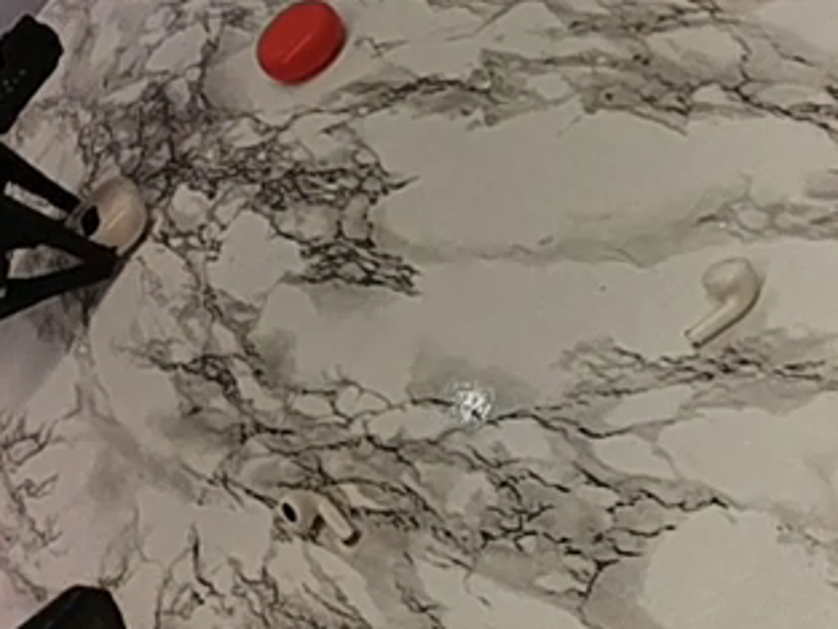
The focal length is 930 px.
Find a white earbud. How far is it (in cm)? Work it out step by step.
Pixel: (729, 282)
Endpoints: (716, 336), (738, 262)
Span in the image = √((738 - 716)² + (336 - 262)²) = 77 px
Actual span ≈ 2.5 cm
Depth = focal length · actual span / span in the image = 930 · 2.5 / 77 = 30.2 cm
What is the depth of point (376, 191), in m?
0.401
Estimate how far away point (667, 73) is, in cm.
36.5
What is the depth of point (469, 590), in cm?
27.7
